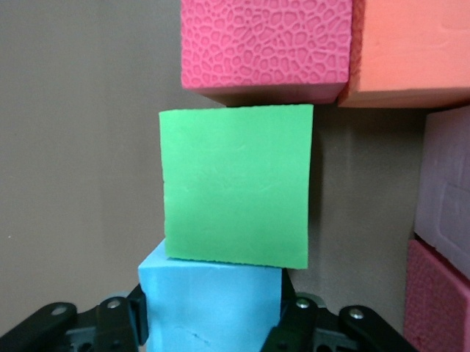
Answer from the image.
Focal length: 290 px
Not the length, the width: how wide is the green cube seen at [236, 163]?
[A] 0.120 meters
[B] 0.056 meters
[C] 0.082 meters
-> B
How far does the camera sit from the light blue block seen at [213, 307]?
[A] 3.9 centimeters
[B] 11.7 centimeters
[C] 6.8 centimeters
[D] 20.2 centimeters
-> B
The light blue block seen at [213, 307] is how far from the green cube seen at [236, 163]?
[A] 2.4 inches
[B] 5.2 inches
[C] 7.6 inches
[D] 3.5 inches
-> A
